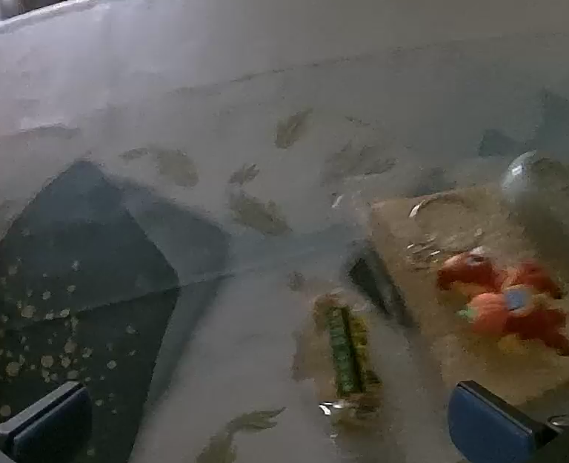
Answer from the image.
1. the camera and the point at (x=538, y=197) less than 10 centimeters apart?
No
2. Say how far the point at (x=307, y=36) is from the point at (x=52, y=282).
23.8 centimeters
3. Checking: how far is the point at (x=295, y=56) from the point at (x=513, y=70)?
14.7 centimeters
